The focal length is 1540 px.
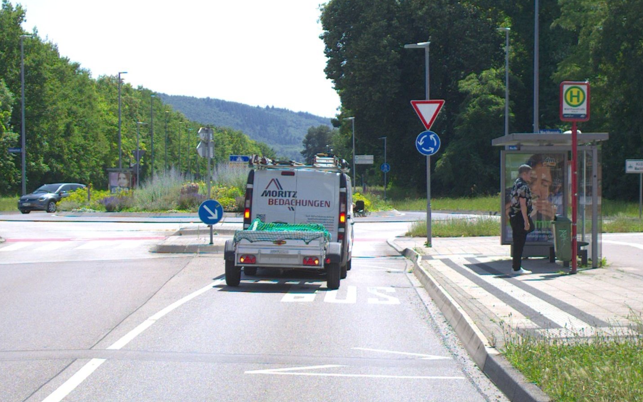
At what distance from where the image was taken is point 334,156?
2659cm

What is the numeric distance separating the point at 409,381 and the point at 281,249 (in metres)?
10.2

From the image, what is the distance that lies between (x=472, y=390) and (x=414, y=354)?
2.96 metres

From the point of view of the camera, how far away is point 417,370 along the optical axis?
543 inches

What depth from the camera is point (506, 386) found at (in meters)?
12.3

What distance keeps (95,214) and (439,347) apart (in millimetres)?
44519

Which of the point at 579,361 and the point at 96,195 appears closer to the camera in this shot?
the point at 579,361

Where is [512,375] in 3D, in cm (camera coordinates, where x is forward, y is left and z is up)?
(1213, -150, -136)

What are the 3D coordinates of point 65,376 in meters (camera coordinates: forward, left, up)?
(12.50, 2.08, -1.42)

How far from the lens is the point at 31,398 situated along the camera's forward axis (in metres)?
11.1

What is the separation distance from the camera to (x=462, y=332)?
57.4 ft

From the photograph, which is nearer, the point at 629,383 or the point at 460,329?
the point at 629,383

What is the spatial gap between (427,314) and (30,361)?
776 cm

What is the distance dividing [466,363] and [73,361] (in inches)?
142

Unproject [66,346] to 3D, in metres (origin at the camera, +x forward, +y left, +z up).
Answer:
(15.10, 2.49, -1.42)

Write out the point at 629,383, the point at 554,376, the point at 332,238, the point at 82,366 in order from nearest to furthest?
the point at 629,383, the point at 554,376, the point at 82,366, the point at 332,238

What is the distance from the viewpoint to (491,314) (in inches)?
715

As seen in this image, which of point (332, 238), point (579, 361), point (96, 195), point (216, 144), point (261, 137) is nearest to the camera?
point (579, 361)

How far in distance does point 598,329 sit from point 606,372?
3904mm

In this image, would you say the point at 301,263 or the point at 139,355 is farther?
the point at 301,263

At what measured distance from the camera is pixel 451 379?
42.6ft

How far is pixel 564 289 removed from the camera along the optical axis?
73.8 ft

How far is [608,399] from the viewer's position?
988 centimetres
